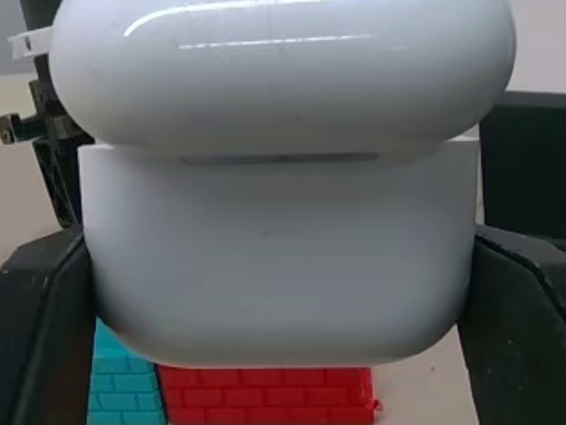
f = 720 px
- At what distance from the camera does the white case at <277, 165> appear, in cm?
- 8.3 cm
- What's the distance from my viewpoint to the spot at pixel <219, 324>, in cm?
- 8.8 cm
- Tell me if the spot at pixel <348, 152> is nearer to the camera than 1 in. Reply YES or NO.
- NO
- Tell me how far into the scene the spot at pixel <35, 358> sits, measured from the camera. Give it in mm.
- 64 mm
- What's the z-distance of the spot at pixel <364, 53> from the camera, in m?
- 0.071 m
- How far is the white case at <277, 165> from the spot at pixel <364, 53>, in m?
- 0.018 m
